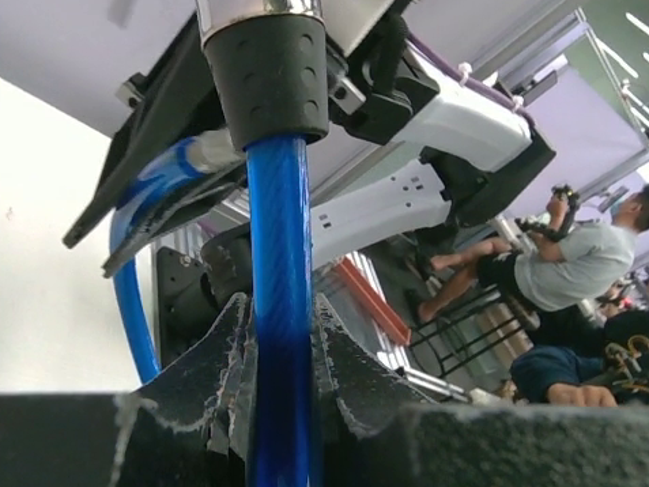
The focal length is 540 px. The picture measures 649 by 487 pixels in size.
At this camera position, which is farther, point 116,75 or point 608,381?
point 608,381

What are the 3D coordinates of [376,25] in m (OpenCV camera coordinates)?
(0.029, -0.125, 0.305)

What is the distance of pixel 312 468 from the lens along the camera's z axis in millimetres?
105

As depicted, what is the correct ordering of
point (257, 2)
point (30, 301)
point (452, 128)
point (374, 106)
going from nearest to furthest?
1. point (257, 2)
2. point (374, 106)
3. point (452, 128)
4. point (30, 301)

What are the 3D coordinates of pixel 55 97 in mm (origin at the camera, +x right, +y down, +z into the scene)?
(-357, -194, 677)

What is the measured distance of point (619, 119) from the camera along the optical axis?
3.359 meters

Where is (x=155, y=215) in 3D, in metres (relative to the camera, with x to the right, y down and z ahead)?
(-0.066, -0.011, 0.203)

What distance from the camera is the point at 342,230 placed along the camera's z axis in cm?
53.6

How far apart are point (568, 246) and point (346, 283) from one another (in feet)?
6.564

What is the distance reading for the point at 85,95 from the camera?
69.2 centimetres

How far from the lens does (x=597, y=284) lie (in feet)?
8.671

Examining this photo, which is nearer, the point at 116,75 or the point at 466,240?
the point at 116,75

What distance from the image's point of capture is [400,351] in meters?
1.029

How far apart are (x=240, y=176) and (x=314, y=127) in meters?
0.154

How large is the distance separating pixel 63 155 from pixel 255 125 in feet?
1.928

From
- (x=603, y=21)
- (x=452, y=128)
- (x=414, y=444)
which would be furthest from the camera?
(x=603, y=21)

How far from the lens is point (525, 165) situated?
51.2 centimetres

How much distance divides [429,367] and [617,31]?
2615mm

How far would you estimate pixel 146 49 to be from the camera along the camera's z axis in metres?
0.669

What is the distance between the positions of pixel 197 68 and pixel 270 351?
141mm

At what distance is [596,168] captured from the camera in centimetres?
359.7

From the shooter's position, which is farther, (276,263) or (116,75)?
(116,75)

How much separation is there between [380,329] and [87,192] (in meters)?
0.605
